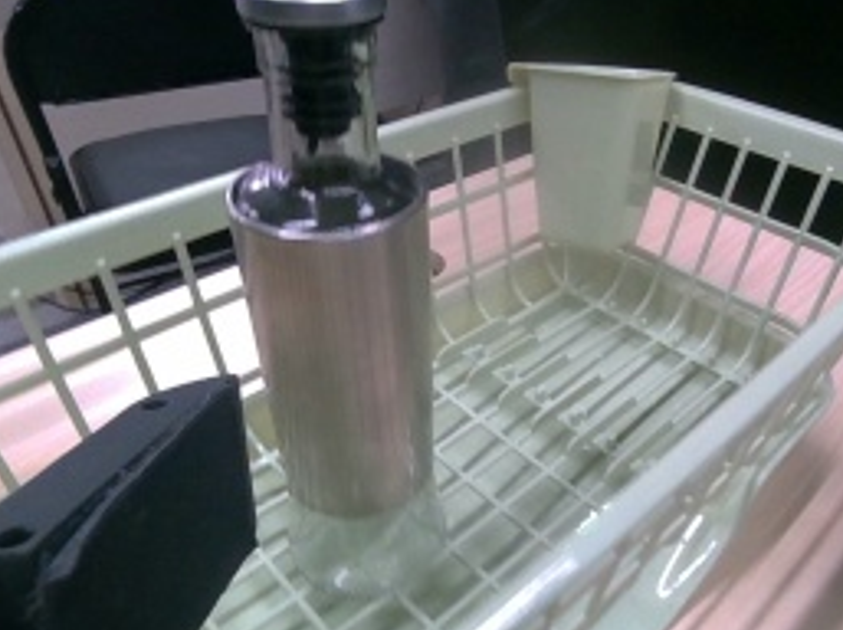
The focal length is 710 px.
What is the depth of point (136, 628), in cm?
7.0
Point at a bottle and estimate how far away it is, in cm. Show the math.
Position in the image: (326, 205)
Edge pixels: (247, 284), (427, 270)
Span in the image = sqrt((427 - 247)^2 + (284 - 270)^2) = 181 px
True span ≈ 5.0 cm
Depth = focal length * true span / span in the image = 710 * 5.0 / 181 = 19.6 cm
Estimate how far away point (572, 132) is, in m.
0.38
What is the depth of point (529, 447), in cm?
36.0
